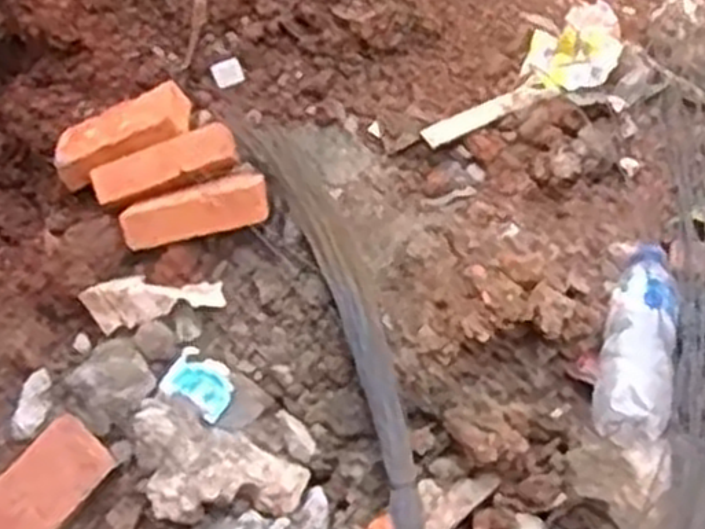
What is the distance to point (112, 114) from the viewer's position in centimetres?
123.0

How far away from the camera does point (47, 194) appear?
4.292ft

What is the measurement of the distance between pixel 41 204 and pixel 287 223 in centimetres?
36.7

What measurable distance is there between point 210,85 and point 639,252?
1.848 ft

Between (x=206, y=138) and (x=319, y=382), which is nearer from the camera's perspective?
(x=319, y=382)

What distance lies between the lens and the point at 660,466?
935 mm

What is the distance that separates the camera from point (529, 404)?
3.329ft

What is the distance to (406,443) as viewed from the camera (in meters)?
0.965

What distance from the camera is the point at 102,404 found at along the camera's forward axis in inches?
43.71

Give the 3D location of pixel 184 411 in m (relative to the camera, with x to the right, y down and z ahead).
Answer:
(-0.164, 0.144, 1.005)

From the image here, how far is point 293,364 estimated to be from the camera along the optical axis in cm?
107.7

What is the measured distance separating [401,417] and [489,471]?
10.6 centimetres

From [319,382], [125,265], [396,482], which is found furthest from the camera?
[125,265]

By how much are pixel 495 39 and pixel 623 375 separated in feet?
1.675

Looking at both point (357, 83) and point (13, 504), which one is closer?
point (13, 504)

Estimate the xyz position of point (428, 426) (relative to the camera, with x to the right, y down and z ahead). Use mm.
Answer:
(76, 162, 1022)

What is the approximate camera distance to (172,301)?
1116 millimetres

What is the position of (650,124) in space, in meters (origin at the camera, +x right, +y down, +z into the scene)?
(0.351, -0.165, 1.201)

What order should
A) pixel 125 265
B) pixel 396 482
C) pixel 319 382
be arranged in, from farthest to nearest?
pixel 125 265, pixel 319 382, pixel 396 482

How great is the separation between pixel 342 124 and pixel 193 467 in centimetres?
45.7

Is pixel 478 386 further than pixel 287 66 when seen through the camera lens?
No

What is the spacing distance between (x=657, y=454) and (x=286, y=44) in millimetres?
662

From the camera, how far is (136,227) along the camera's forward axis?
114.8 centimetres
